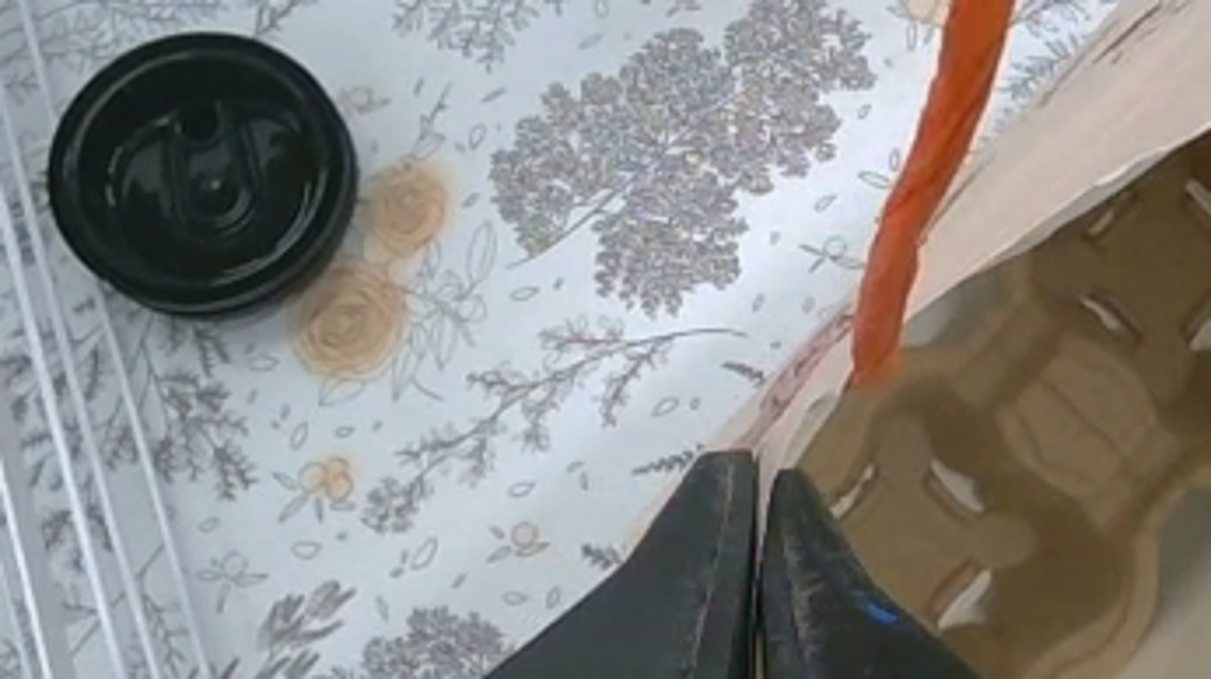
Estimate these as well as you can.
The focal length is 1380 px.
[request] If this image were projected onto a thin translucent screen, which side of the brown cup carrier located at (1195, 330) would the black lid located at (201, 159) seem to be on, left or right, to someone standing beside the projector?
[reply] left
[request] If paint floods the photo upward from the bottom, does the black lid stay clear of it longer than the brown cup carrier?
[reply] yes
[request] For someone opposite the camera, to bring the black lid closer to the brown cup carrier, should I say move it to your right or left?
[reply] left
